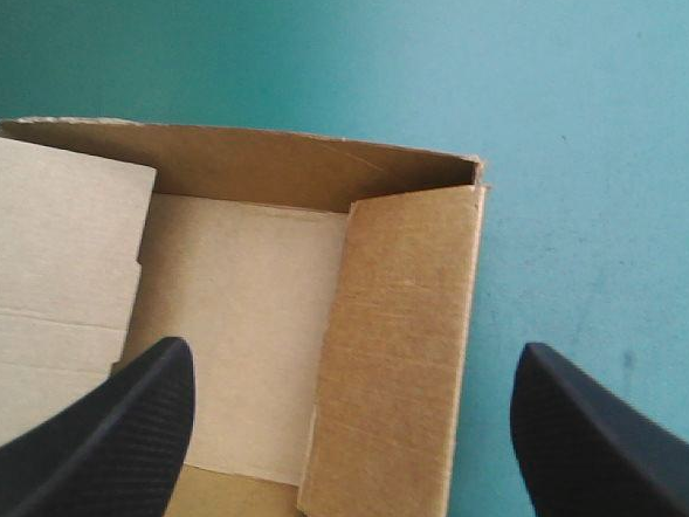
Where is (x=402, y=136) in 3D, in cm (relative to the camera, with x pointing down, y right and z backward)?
(-8.5, 4.1, -39.8)

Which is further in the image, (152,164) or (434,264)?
(152,164)

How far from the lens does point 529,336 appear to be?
14.21 inches

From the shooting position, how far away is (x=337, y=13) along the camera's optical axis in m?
0.426

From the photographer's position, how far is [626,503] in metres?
0.079

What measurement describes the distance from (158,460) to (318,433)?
235 mm

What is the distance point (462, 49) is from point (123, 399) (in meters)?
0.372

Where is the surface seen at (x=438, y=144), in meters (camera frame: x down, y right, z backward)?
(-0.078, 0.064, -0.393)

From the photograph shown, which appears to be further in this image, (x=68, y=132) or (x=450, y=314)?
(x=68, y=132)

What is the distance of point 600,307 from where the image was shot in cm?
35.7

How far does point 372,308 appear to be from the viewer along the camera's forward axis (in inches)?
12.39

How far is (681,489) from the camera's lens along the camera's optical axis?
7.2 centimetres

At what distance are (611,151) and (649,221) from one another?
0.166ft

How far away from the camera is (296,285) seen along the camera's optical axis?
0.391m

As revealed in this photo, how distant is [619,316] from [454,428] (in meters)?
0.157

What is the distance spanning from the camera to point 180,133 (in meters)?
0.319

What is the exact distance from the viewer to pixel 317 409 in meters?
0.337

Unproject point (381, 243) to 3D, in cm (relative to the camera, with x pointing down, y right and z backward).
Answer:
(-0.8, 2.1, -31.9)

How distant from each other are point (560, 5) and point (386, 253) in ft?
0.755

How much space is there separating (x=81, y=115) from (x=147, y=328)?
17.8cm

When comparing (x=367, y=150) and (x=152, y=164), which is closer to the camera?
(x=367, y=150)
